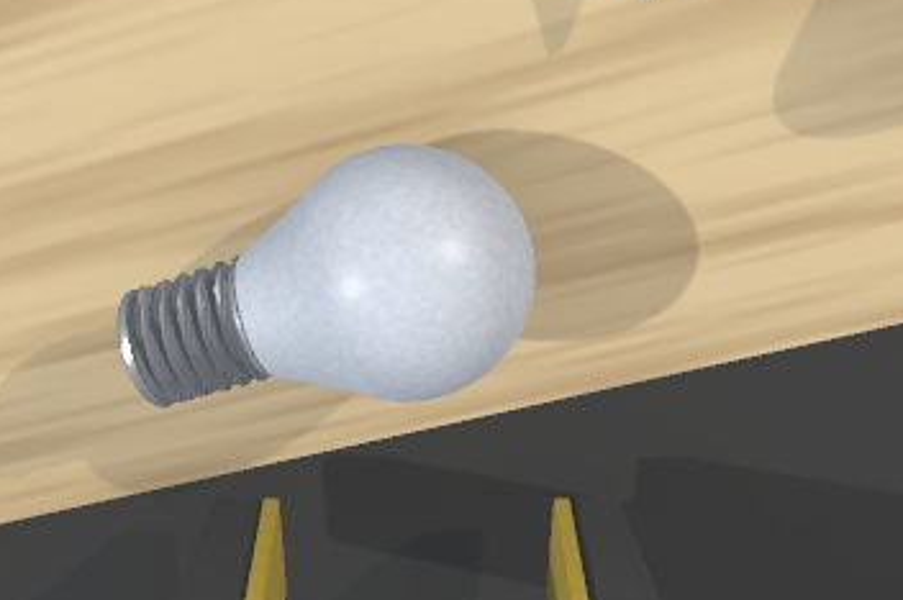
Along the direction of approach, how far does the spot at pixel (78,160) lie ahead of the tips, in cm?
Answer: Around 0.8 centimetres
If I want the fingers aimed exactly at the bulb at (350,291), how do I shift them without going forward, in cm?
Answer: Left: 0.6 centimetres, up: 4.0 centimetres
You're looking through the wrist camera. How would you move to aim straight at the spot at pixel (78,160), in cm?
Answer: Left: 3.3 centimetres, up: 4.2 centimetres
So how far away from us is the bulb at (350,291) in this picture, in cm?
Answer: Around 8.8 centimetres
